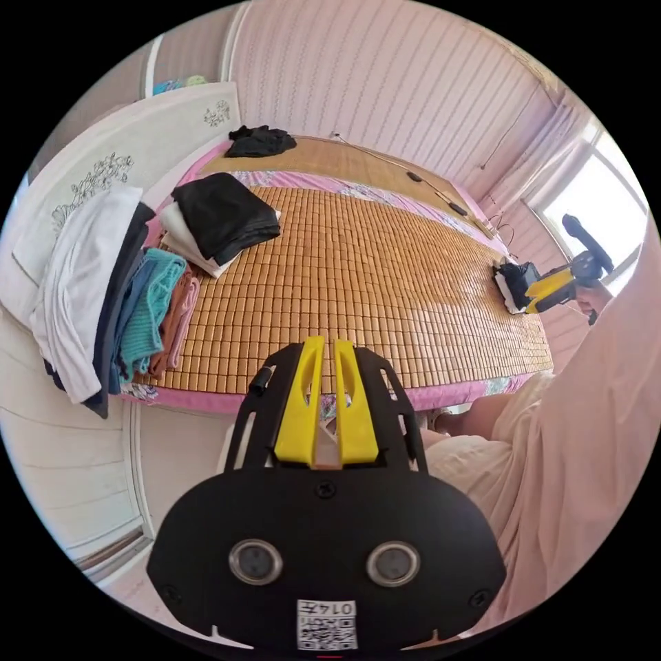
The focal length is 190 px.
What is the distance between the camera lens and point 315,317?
19.56 inches

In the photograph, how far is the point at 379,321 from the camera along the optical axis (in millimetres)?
536

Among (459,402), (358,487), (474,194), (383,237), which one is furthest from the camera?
(474,194)

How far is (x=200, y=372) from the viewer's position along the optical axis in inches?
15.31

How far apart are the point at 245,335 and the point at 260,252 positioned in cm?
27.3

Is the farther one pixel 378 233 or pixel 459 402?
pixel 378 233

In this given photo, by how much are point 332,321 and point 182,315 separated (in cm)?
39.1

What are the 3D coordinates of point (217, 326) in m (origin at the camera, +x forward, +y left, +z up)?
(0.435, 0.285, 0.029)

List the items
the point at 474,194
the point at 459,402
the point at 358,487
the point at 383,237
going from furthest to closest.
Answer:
the point at 474,194, the point at 383,237, the point at 459,402, the point at 358,487

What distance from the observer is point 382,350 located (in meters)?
0.50

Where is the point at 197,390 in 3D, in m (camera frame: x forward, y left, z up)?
(0.376, 0.311, -0.122)

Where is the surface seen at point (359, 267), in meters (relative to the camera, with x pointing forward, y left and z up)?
(0.593, -0.087, 0.224)

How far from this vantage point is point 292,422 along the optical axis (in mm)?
71

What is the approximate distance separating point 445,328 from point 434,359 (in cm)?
13.4

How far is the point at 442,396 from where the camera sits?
0.51 metres

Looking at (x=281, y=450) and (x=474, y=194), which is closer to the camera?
(x=281, y=450)

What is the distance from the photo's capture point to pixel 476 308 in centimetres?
67.2

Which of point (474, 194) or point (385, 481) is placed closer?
point (385, 481)

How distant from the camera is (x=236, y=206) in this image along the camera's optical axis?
42.2 cm

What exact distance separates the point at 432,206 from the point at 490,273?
0.54 meters

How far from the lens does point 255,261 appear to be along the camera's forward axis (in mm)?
522

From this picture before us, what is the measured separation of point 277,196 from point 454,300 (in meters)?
0.83

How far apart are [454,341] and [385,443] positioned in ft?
2.13
